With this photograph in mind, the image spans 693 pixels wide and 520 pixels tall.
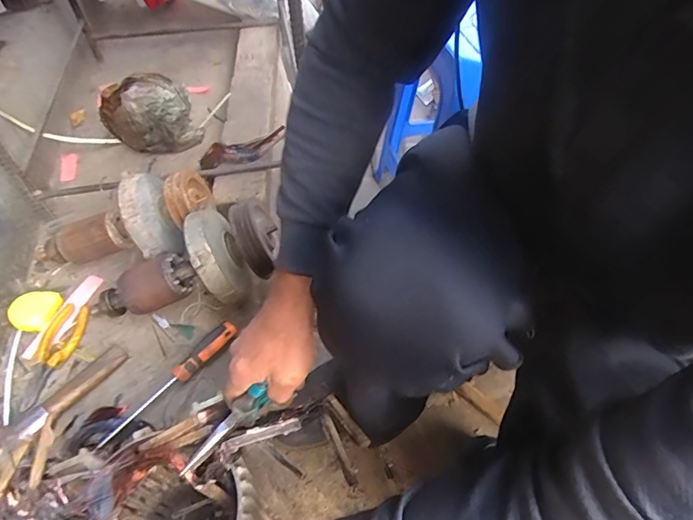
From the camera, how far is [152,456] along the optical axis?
42.2cm

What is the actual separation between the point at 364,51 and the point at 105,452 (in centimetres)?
57.7

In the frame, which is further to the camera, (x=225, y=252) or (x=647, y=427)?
(x=225, y=252)

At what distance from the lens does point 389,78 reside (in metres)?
0.357

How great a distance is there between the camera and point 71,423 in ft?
1.985

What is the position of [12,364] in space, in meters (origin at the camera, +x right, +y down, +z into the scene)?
(-0.507, 0.158, 0.674)

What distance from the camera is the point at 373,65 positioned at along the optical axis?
34.9 cm

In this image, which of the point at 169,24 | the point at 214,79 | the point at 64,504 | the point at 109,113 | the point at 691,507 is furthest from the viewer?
the point at 169,24

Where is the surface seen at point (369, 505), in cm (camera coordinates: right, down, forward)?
(3.0, 31.8, 57.8)

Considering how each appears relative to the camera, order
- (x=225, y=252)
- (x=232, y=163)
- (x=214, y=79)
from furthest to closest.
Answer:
(x=214, y=79), (x=232, y=163), (x=225, y=252)

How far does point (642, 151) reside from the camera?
214 mm

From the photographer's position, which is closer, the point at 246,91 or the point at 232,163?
the point at 232,163

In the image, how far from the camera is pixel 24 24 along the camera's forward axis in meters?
0.998

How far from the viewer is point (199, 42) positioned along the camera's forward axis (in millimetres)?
1257

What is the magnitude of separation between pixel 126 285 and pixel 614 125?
66.3 cm

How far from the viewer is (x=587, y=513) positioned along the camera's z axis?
0.732ft

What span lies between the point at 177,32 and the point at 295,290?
118.3 centimetres

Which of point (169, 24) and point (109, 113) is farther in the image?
point (169, 24)

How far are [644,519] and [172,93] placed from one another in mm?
1017

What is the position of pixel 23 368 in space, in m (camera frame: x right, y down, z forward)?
(-0.486, 0.164, 0.671)

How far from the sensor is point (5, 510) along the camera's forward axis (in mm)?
355

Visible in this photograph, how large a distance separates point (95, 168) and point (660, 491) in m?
1.070

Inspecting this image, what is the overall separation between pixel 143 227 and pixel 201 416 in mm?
359
